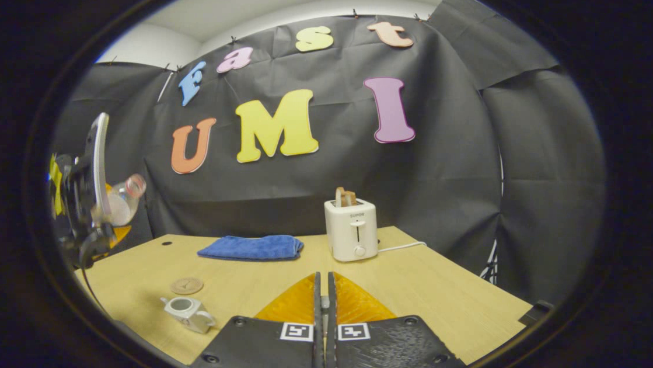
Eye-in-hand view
Going by depth from the camera, is the point at <195, 91> the nearer one relative to the point at <394, 155>?
1. No 2. Yes
1. No
how far is the point at <433, 263> from the point at <195, 91> in real life
1. 2140 mm 2. 4461 mm 3. 3090 mm 4. 1482 mm
4. 1482 mm
Please report the distance between the lens and the point at <238, 128>.
1. 366 mm 2. 769 mm
2. 769 mm
Of the point at <365, 124> and the point at <433, 263>, which sits deeper in the scene?
1. the point at <433, 263> 2. the point at <365, 124>
2. the point at <365, 124>
distance camera the point at <341, 111>
1. 484 mm 2. 692 mm
2. 692 mm
Does the point at <285, 149> lie beyond 1000 mm of the camera?
1. No 2. Yes
1. No
If you measured straight from the point at <238, 128> to the point at <341, 111> with a ruler, what would you get?
1. 102 mm 2. 284 mm 3. 475 mm 4. 170 mm
3. 475 mm
How far is the point at <394, 155> to the point at <365, 124>?
1. 82 mm 2. 169 mm 3. 40 mm 4. 19 mm
2. 169 mm
